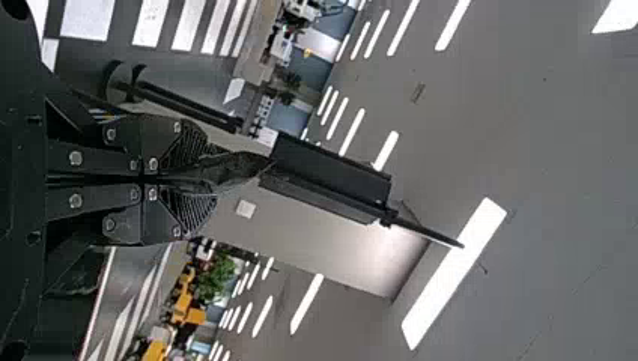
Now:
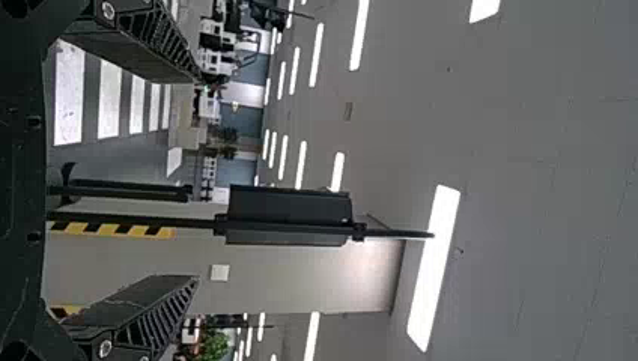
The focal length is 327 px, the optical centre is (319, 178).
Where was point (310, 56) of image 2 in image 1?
[398, 23]
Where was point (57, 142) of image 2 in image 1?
[135, 41]
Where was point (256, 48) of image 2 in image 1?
[345, 1]
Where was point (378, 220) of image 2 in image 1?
[411, 211]
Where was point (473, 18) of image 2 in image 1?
[597, 29]
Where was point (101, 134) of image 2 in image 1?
[175, 45]
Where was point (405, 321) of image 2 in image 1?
[404, 314]
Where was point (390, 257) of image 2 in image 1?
[410, 252]
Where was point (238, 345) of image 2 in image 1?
[243, 275]
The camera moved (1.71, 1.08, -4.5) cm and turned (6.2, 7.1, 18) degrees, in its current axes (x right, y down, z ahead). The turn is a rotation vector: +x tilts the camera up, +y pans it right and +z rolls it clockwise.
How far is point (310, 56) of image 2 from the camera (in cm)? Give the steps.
In image 1: (398, 23)
Lens distortion: small
Without the rotation = (398, 23) rotated by (-6.2, -7.1, -18) degrees = (311, 56)
Parallax in x = 311 − 310 = 1 px, too small to triangulate
Estimated depth ≈ 676.6 cm
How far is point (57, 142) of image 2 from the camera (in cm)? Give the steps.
In image 1: (135, 41)
Lens distortion: small
Without the rotation = (135, 41) rotated by (-6.2, -7.1, -18) degrees = (54, 143)
Parallax in x = 54 − 57 = -3 px, too small to triangulate
Estimated depth ≈ 215.8 cm
